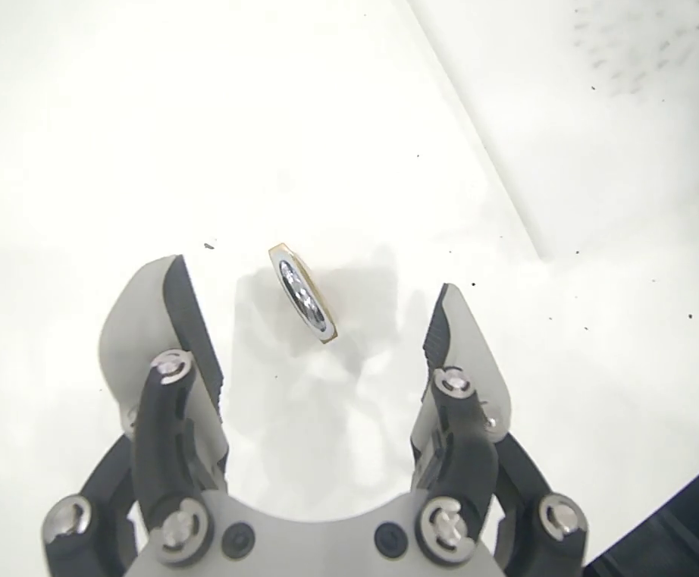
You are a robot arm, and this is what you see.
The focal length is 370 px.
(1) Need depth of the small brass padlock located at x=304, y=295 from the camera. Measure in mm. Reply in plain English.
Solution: About 149 millimeters from the camera.
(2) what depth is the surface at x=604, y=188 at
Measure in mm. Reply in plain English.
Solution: Approximately 192 millimeters.
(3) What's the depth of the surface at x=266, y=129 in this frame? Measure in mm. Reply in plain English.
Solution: Roughly 178 millimeters.
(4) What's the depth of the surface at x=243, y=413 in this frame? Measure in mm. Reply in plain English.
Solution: Roughly 180 millimeters.
